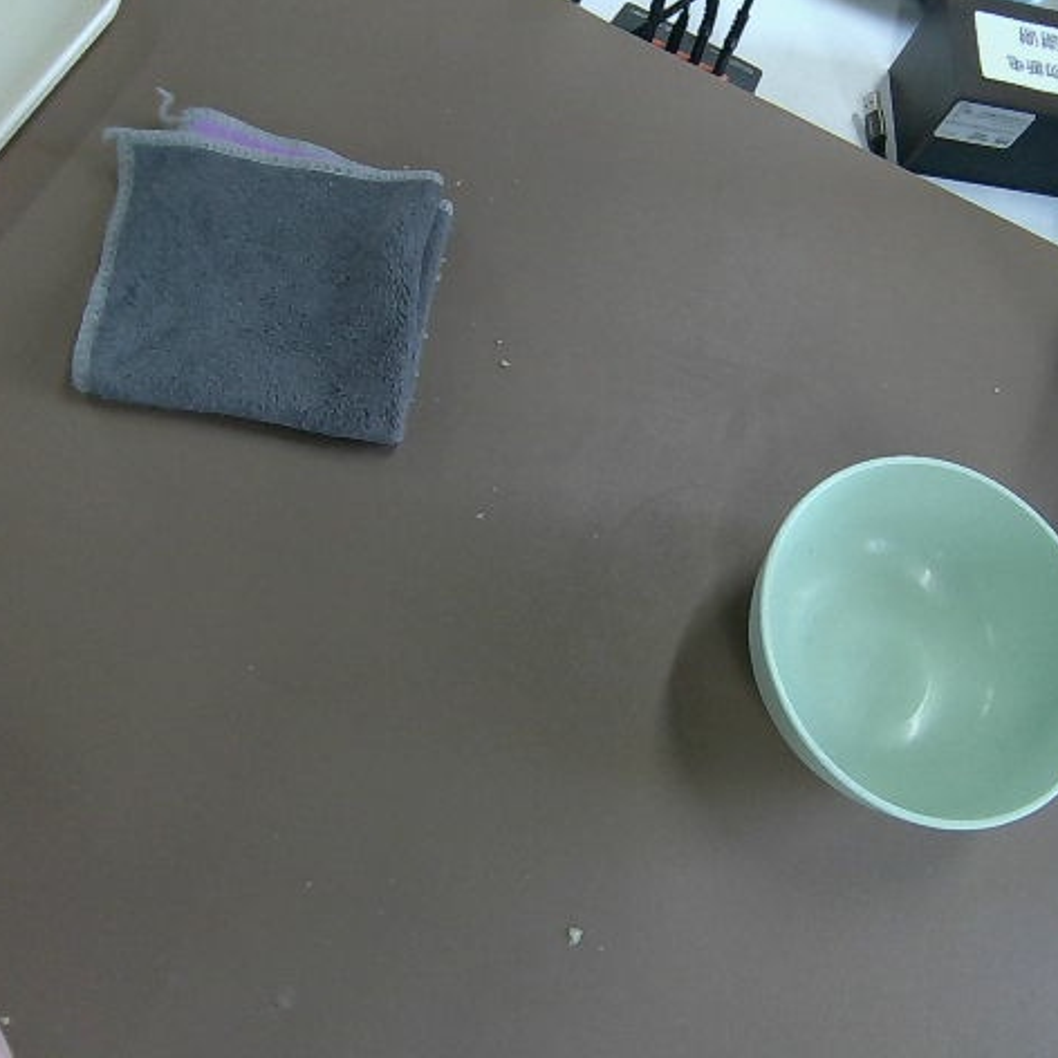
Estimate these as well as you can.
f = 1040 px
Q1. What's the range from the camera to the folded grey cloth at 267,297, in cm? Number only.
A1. 40.5

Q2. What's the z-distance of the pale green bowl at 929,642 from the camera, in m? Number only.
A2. 0.413

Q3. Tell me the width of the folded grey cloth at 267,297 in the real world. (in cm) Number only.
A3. 12.7

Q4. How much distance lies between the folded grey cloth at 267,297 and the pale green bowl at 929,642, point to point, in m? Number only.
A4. 0.294

